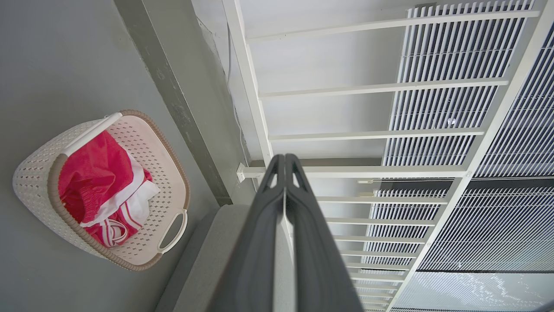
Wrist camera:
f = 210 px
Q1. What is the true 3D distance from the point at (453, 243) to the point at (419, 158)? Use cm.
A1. Around 81.3 cm.

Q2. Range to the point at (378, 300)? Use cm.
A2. The point at (378, 300) sits about 153.8 cm away.

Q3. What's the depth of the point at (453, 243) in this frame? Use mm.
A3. Its depth is about 1259 mm.

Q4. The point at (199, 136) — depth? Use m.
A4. Roughly 0.717 m from the viewpoint.

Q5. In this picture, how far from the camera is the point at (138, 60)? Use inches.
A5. Roughly 21.8 in.

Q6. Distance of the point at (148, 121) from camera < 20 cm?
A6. No.

